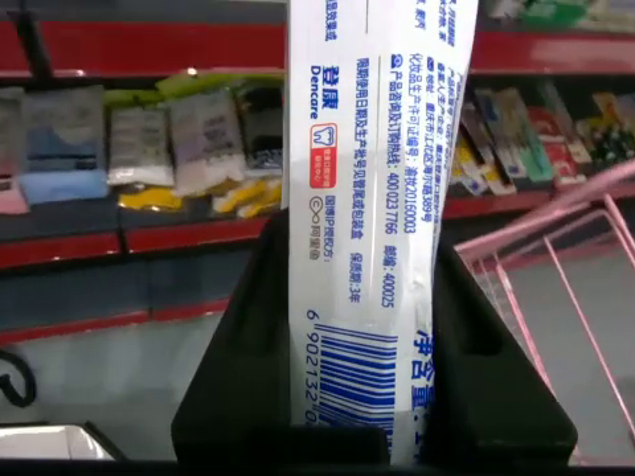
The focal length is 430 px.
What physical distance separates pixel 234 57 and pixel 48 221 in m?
0.478

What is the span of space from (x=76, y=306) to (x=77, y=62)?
82.9cm

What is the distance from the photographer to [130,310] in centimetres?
103.5

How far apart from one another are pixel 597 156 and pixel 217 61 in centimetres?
93.4

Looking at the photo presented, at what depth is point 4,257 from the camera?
671mm

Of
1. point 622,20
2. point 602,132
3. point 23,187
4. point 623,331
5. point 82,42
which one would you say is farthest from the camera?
point 623,331

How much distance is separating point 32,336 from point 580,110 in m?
1.378

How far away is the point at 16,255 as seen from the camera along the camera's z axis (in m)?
0.675

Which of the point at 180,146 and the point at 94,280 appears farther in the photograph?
the point at 94,280

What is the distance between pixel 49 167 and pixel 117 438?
693 millimetres

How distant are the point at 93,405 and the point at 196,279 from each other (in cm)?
38.3

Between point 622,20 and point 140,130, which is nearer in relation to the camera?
point 622,20

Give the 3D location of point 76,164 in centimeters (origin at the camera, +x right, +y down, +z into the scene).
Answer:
(-38.0, -11.5, 67.5)

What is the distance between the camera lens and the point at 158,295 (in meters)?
1.056

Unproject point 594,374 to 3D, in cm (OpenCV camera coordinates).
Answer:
(89.2, 44.3, 142.3)

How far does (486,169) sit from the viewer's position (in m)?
0.890

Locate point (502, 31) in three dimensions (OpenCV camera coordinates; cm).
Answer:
(18.5, -20.9, 44.4)

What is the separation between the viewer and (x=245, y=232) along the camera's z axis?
765 millimetres

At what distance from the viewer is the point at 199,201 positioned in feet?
2.427

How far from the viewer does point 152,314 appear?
1042 mm

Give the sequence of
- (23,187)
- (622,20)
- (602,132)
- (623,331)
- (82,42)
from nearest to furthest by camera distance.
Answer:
(82,42), (622,20), (23,187), (602,132), (623,331)

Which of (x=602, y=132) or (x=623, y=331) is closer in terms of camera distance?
(x=602, y=132)

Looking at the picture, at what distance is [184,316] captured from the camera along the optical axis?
3.520 ft
